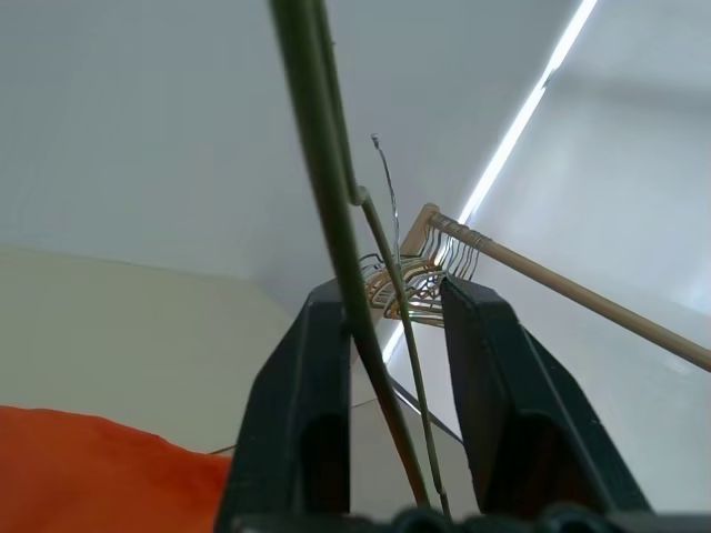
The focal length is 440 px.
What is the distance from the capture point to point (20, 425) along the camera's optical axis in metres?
0.32

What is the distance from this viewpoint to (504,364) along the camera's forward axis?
6.6 centimetres

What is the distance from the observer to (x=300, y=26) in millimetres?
63

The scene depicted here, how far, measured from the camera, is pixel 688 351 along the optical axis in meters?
0.72

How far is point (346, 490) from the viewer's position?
0.07 meters

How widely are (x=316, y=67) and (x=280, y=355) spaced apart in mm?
44

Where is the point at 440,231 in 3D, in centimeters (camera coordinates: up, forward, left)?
(7.0, 86.2, -17.0)

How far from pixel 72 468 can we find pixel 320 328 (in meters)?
0.34

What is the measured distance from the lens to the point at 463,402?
0.08m

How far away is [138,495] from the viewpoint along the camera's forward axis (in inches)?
12.45

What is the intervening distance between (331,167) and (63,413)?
15.17 inches

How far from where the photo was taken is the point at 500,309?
7.6 cm

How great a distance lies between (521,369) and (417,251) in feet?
2.70

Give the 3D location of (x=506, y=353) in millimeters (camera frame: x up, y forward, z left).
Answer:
(-13, 67, -24)

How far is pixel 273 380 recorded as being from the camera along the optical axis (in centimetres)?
6.7

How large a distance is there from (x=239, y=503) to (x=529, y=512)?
4.5 centimetres

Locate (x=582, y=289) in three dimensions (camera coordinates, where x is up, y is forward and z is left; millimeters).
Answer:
(-38, 745, -392)
